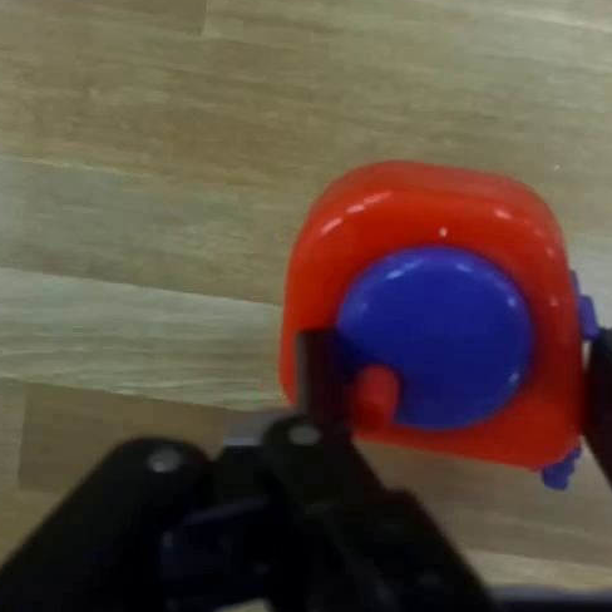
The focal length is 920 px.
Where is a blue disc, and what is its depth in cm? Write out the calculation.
Location: (434, 321)
Opposite edges: (377, 262), (502, 406)
Size in the image = sqrt((502 - 377)**2 + (406 - 262)**2) = 191 px
Physical size ~ 3.4 cm
Depth = focal length * physical size / size in the image = 920 * 3.4 / 191 = 16.4 cm
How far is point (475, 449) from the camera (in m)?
0.17
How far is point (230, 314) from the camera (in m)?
0.23
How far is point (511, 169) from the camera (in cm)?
22.4
